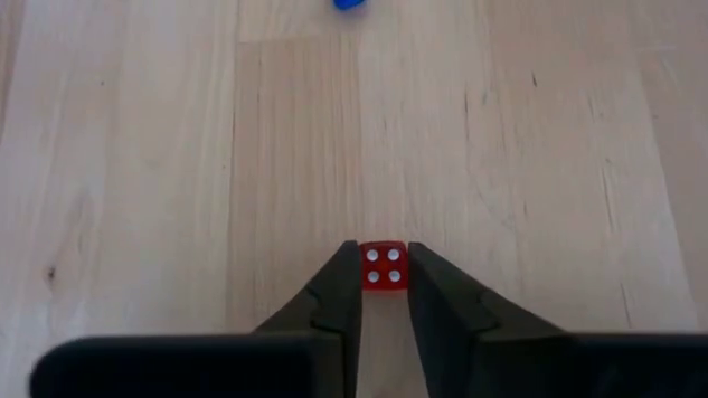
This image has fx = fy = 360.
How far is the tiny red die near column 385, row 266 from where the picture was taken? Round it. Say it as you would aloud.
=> Eleven centimetres
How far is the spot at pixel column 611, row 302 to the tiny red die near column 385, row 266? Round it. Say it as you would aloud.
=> Seven centimetres
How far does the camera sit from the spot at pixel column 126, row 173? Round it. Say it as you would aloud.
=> Thirteen centimetres
